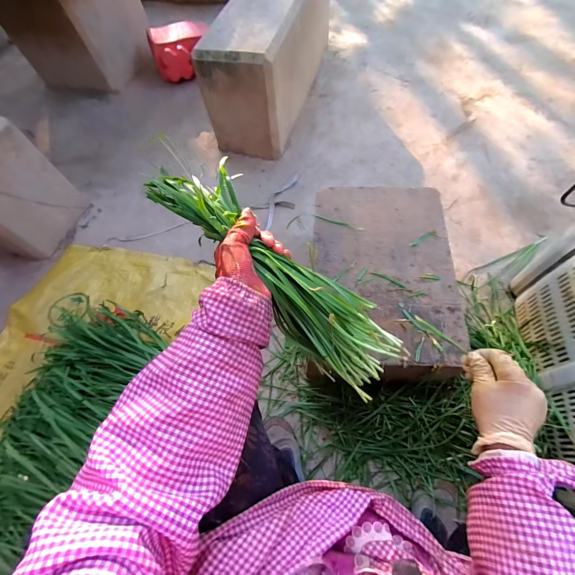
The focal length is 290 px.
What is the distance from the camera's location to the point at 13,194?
2.532 feet

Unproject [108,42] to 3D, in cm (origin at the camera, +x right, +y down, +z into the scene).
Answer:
(-64.8, -88.8, 106.2)

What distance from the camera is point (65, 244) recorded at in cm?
91.9

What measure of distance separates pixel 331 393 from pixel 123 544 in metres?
0.51

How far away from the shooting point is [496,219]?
87.3cm

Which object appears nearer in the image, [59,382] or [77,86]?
[59,382]

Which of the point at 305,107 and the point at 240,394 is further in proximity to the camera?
the point at 305,107

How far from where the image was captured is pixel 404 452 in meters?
0.61

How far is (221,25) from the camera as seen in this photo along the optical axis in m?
0.82

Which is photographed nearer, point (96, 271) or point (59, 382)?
point (59, 382)

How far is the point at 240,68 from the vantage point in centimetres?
80.1

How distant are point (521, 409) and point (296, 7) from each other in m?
1.12

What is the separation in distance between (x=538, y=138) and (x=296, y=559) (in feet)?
4.47

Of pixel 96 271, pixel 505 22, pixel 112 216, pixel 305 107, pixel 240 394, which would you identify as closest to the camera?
pixel 240 394

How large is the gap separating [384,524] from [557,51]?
1.79 meters

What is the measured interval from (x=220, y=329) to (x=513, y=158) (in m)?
1.16

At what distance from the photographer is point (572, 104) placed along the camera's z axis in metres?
1.04

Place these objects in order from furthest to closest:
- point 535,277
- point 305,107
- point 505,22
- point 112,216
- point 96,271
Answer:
point 505,22
point 305,107
point 112,216
point 96,271
point 535,277

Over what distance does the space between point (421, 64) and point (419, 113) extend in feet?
0.97

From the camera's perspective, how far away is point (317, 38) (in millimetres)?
1113

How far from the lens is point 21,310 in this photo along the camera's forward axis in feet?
2.59

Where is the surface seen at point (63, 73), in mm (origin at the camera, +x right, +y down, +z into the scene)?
(-876, -839, 1146)

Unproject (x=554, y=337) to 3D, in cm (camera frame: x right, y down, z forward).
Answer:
(54.4, 10.2, 58.7)
